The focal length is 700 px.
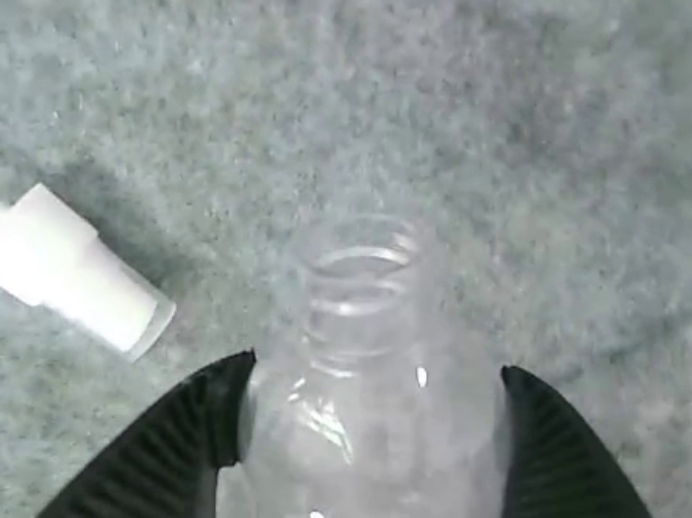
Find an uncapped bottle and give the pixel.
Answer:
(372, 486)

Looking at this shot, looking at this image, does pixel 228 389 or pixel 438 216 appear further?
pixel 438 216

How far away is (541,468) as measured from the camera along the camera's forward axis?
0.103m

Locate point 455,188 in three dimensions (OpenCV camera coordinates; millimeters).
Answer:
(25, -16, 160)

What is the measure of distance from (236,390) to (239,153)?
0.061 meters

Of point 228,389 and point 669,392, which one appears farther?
point 669,392

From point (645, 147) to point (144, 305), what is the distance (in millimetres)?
117

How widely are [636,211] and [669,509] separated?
0.093 m

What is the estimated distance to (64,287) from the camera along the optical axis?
154mm

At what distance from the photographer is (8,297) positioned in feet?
0.578

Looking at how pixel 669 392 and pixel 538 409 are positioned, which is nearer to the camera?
pixel 538 409

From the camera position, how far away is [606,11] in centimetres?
14.2

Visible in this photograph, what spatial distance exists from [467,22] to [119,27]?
72 mm

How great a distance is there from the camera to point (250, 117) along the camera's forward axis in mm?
155

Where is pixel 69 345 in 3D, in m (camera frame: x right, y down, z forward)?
(-0.071, 0.022, 0.182)

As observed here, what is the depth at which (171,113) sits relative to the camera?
155 millimetres

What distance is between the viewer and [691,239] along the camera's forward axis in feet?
0.534

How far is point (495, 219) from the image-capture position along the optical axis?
6.41 inches
